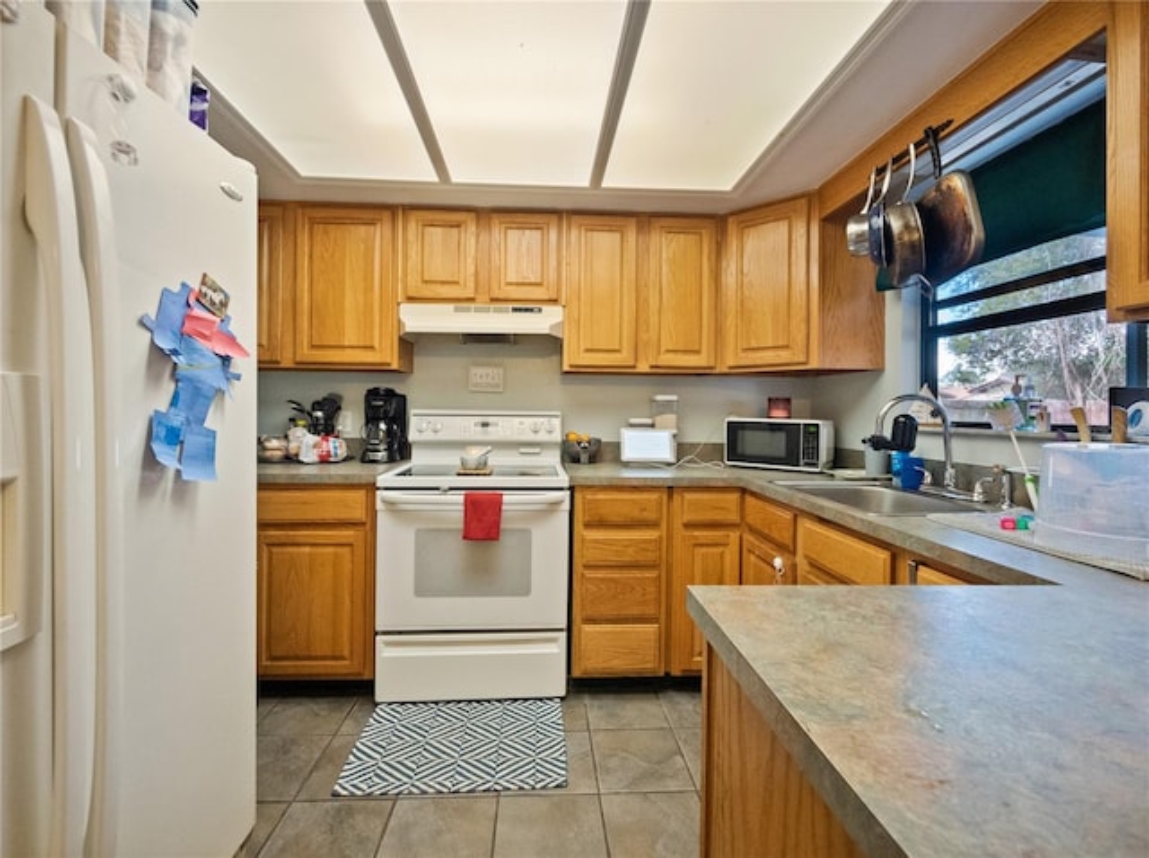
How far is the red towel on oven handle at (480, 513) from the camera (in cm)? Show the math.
Opposite edges: (482, 491), (482, 542)
Actual size ≈ 20.0 cm
Size in pixels = 542 - 491 = 51 px
Focal length ≈ 520 px
Distance = focal length · actual size / size in pixels = 520 · 20.0 / 51 = 203.9 cm
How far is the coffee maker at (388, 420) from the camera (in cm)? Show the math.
Opposite edges: (385, 387), (385, 462)
Actual size ≈ 37.0 cm
Size in pixels = 462 - 387 = 75 px
Distance = focal length · actual size / size in pixels = 520 · 37.0 / 75 = 256.5 cm
